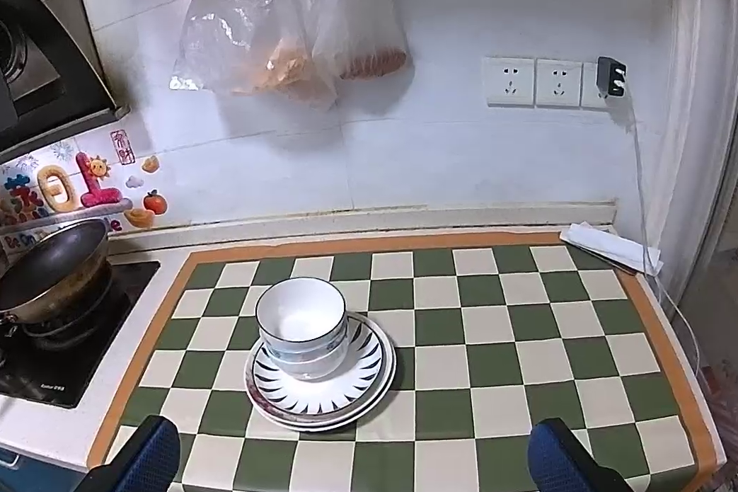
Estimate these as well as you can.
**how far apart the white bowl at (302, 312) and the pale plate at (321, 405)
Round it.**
13 centimetres.

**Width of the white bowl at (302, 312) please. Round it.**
12 centimetres.

